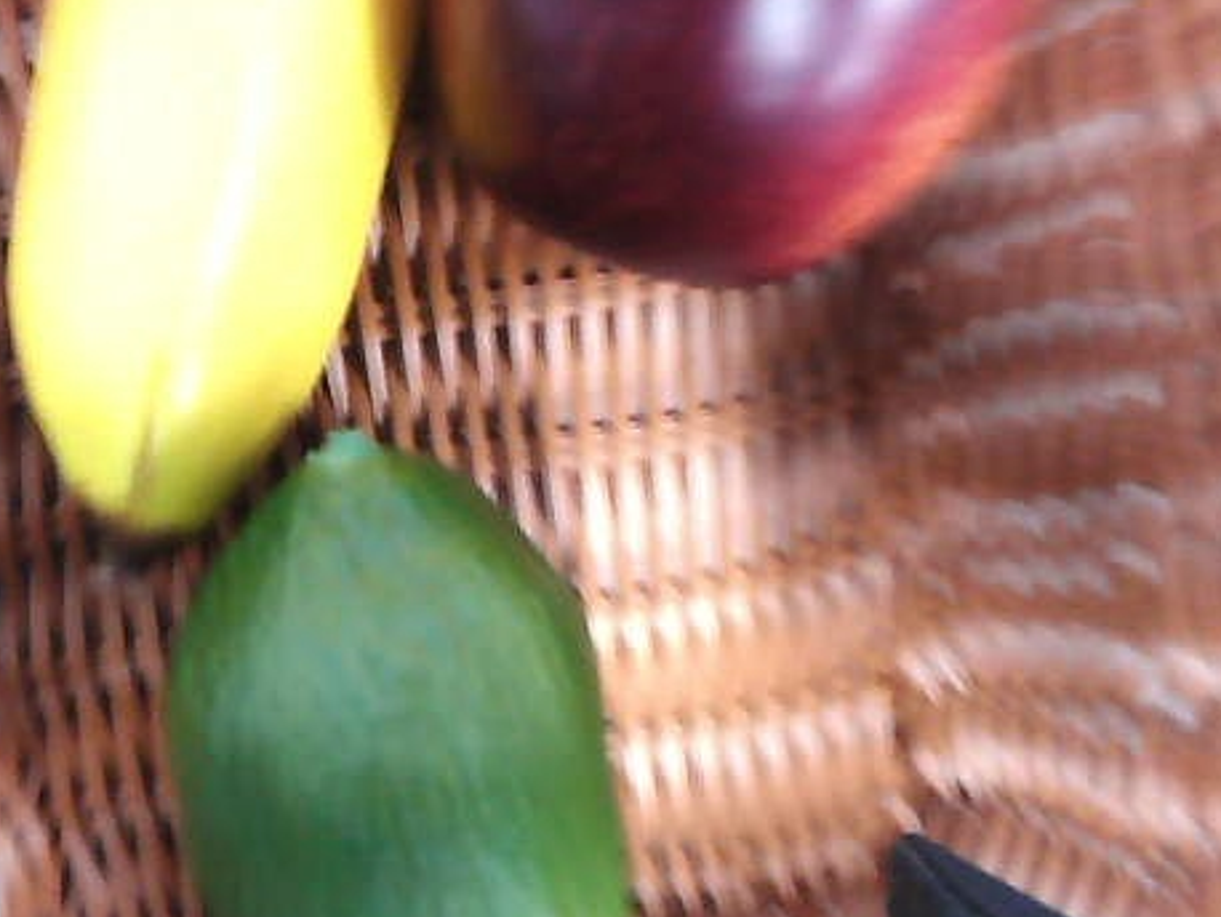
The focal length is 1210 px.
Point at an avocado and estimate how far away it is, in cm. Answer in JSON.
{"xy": [387, 715], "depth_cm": 12.6}
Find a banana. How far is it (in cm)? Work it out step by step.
Position in the image: (217, 91)
Edges: (17, 195), (362, 252)
Apparent span = √((362 − 17)² + (252 − 195)²) = 350 px
Real span ≈ 4.0 cm
Distance = focal length × real span / apparent span = 1210 × 4.0 / 350 = 13.8 cm
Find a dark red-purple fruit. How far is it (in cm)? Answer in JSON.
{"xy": [702, 110], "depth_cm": 12.0}
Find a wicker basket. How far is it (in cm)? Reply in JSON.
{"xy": [910, 518], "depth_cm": 17.2}
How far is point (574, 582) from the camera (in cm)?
18.0
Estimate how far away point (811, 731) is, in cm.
18.3
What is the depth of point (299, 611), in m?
0.132
